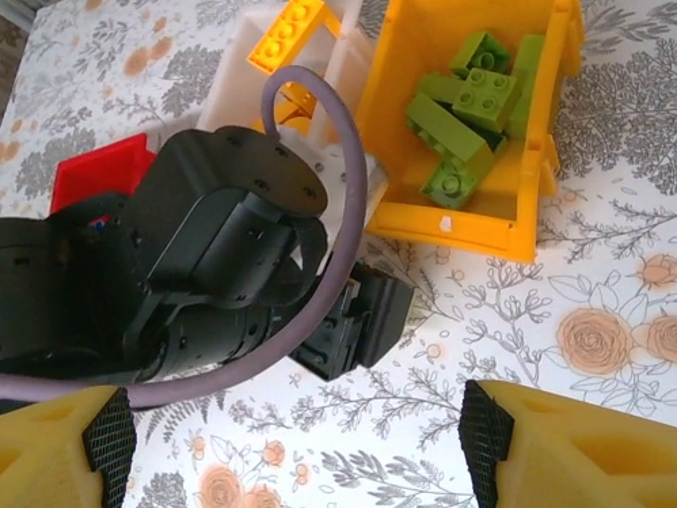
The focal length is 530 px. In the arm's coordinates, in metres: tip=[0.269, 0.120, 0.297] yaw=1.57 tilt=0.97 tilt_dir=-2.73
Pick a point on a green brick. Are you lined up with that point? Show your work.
Green brick: at (486, 101)
Where the gripper would land if lowered straight down: (537, 425)
Gap right in the image ≈ 0.015 m (measured in the arm's xy plane; from this camera angle, the point appears left of the landing spot)
Gap up in the image ≈ 0.192 m
Image right, in the arm's axes = (cos(yaw), sin(yaw)) = (cos(1.57), sin(1.57)) = (0.001, 1.000)
Image up, in the arm's axes = (-sin(yaw), cos(yaw)) = (-1.000, 0.001)
Move = gap right × image right + gap up × image up = 0.015 × (0.001, 1.000) + 0.192 × (-1.000, 0.001) = (-0.192, 0.015) m
Goal = tip + move = (0.269, 0.120) + (-0.192, 0.015) = (0.077, 0.135) m
Distance to move = √((-0.192)² + 0.015²) = 0.193 m
Lined up (within 0.02 m)? 0.193 ≥ 0.02, so no
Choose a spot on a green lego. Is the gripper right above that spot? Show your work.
Green lego: at (480, 50)
Where the gripper would land if lowered straight down: (537, 425)
Gap right in the image ≈ 0.016 m (measured in the arm's xy plane; from this camera angle, the point appears left of the landing spot)
Gap up in the image ≈ 0.250 m
Image right, in the arm's axes = (cos(yaw), sin(yaw)) = (cos(1.57), sin(1.57)) = (0.001, 1.000)
Image up, in the arm's axes = (-sin(yaw), cos(yaw)) = (-1.000, 0.001)
Move = gap right × image right + gap up × image up = 0.016 × (0.001, 1.000) + 0.250 × (-1.000, 0.001) = (-0.250, 0.016) m
Goal = tip + move = (0.269, 0.120) + (-0.250, 0.016) = (0.019, 0.136) m
Distance to move = √((-0.250)² + 0.016²) = 0.251 m
Lined up (within 0.02 m)? 0.251 ≥ 0.02, so no
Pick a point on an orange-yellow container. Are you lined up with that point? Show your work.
Orange-yellow container: at (513, 2)
Where the gripper would land if lowered straight down: (537, 425)
Gap right in the image ≈ 0.045 m (measured in the arm's xy plane; from this camera angle, the point appears left of the landing spot)
Gap up in the image ≈ 0.259 m
Image right, in the arm's axes = (cos(yaw), sin(yaw)) = (cos(1.57), sin(1.57)) = (0.001, 1.000)
Image up, in the arm's axes = (-sin(yaw), cos(yaw)) = (-1.000, 0.001)
Move = gap right × image right + gap up × image up = 0.045 × (0.001, 1.000) + 0.259 × (-1.000, 0.001) = (-0.259, 0.045) m
Goal = tip + move = (0.269, 0.120) + (-0.259, 0.045) = (0.010, 0.165) m
Distance to move = √((-0.259)² + 0.045²) = 0.263 m
Lined up (within 0.02 m)? 0.263 ≥ 0.02, so no
